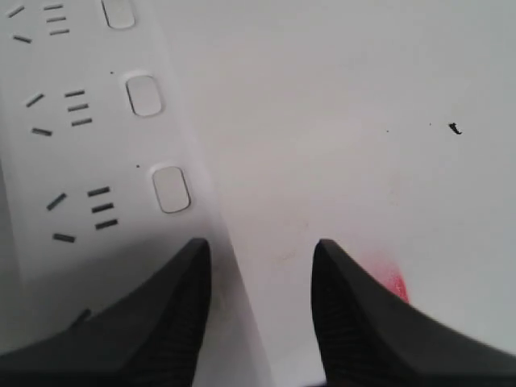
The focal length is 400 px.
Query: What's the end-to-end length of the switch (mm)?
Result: 19
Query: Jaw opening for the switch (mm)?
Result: 12
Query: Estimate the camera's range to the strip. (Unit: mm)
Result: 151
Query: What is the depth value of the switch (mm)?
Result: 154
